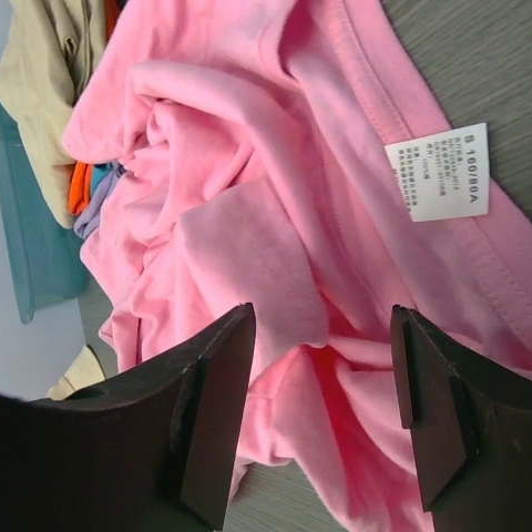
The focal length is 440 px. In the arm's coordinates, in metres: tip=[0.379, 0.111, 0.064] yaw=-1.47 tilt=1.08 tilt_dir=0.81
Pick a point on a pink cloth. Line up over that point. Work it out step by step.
Pink cloth: pixel (248, 113)
Where the gripper would land: (406, 300)
Offset right in the image ~ -0.058 m
Offset up in the image ~ 0.077 m
Image right, in the arm's axes = (cos(yaw), sin(yaw)) = (cos(-1.47), sin(-1.47)) = (0.101, -0.995)
Image up, in the arm's axes = (-sin(yaw), cos(yaw)) = (0.995, 0.101)
Move = offset right * image right + offset up * image up = -0.058 * (0.101, -0.995) + 0.077 * (0.995, 0.101) = (0.071, 0.065) m
Goal = tip + move = (0.379, 0.111) + (0.071, 0.065) = (0.450, 0.176) m
Length of the move = sqrt(0.071**2 + 0.065**2) = 0.096 m
Lined up already (within 0.02 m)? 0.096 >= 0.02, so no
